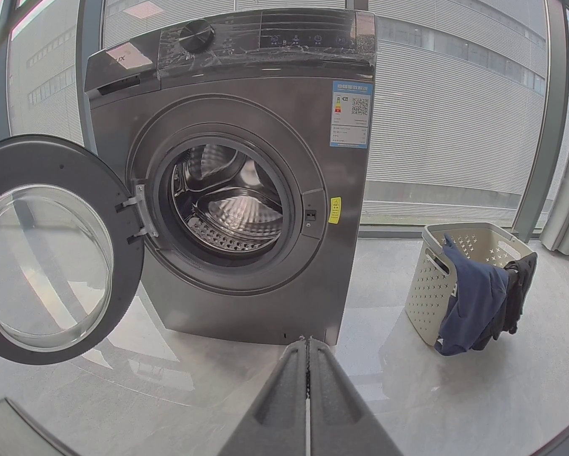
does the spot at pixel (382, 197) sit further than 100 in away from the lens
no

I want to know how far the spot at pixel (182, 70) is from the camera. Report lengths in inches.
12.2 in

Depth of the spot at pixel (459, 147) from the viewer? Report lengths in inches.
39.6 in

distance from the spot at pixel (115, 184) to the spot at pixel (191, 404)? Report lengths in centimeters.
58.7 cm

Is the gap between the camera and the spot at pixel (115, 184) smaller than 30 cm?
no

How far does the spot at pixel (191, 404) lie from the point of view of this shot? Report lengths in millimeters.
481 mm

